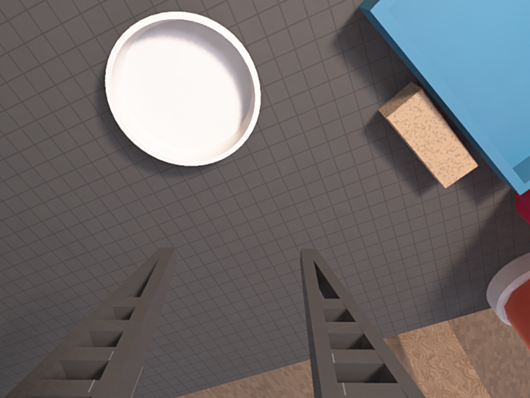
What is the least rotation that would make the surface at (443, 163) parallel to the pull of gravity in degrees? 90
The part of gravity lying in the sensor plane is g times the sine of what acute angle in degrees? 32
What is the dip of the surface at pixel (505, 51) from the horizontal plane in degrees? 0
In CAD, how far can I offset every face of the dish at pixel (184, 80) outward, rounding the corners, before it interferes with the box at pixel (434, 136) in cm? 8.4
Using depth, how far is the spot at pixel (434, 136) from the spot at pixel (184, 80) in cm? 17.2
